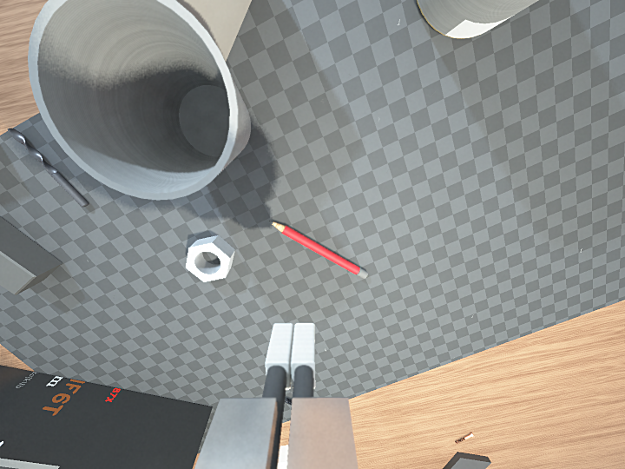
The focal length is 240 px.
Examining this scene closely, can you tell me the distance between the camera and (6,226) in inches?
7.27

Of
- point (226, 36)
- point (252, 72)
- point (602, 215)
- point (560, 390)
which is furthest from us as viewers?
point (560, 390)

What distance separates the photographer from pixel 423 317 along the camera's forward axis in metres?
0.244

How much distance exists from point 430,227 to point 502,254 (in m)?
0.079

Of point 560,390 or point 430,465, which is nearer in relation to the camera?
point 560,390

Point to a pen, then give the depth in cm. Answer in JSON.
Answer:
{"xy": [320, 250], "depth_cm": 20.3}

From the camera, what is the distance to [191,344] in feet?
0.791

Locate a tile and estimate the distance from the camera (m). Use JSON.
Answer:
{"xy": [468, 461], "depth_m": 0.331}

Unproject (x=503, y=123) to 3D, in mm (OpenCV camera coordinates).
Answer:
(146, -85, 181)

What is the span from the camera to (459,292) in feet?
0.773

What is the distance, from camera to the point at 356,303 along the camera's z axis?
0.767 feet

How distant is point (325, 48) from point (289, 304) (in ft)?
0.680

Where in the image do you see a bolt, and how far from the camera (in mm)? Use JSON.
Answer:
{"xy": [465, 438], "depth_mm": 318}

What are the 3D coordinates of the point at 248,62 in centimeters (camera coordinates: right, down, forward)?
(-4.3, -11.5, 15.9)

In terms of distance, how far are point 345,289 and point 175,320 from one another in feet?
0.549

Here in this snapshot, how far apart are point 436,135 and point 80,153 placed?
0.212 metres

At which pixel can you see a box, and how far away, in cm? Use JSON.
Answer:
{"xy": [93, 426], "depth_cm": 22.3}

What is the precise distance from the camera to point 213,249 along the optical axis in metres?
0.187

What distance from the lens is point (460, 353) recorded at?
0.266 metres

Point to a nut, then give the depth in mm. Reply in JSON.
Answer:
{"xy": [206, 267], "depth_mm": 203}

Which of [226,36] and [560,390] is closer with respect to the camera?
[226,36]

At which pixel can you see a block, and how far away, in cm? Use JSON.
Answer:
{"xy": [23, 260], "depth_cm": 18.1}

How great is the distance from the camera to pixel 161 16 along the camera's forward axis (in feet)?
0.293
